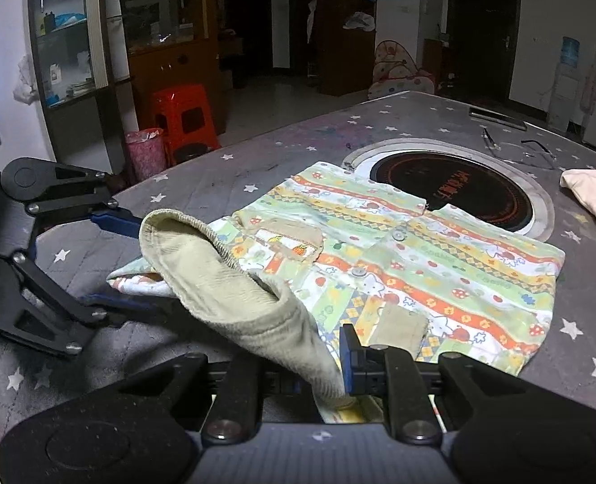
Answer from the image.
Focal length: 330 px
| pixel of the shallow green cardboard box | can't see any shallow green cardboard box |
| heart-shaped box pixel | no heart-shaped box visible |
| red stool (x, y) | (185,116) |
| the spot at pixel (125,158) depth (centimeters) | 168.0 |
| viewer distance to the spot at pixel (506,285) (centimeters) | 25.7 |
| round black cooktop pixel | (452,187) |
